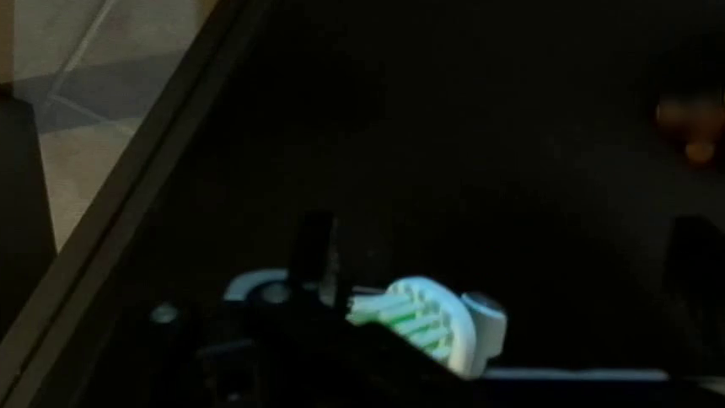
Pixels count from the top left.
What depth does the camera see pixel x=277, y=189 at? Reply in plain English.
Judging by eye, pixel x=277, y=189 is 0.192m from the camera.

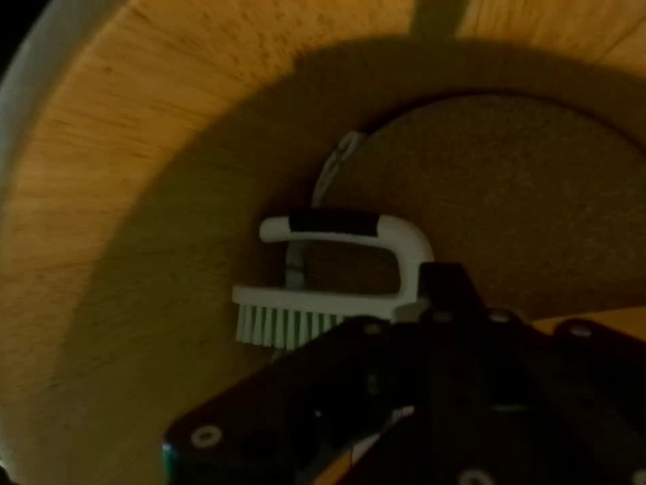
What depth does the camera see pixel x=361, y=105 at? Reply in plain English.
Judging by eye, pixel x=361, y=105 is 0.220m from the camera.

